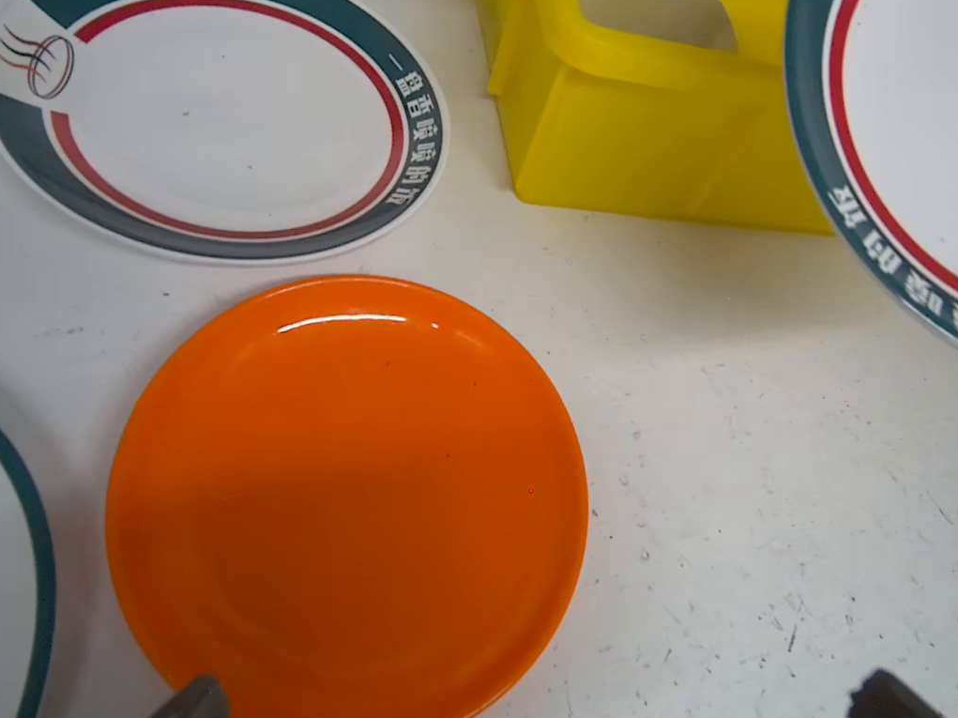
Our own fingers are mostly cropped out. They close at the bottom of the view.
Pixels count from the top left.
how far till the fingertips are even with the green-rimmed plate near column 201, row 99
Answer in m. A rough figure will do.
0.24m
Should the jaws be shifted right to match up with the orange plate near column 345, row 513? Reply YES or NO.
NO
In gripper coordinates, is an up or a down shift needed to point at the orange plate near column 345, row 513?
down
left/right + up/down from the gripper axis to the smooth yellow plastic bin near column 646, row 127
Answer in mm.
right by 53mm / up by 40mm
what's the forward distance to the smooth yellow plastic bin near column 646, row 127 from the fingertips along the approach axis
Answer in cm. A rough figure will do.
24cm
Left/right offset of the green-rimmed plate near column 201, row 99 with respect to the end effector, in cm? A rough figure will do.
left by 15cm
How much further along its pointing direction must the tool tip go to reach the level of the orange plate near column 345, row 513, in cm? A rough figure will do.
11cm
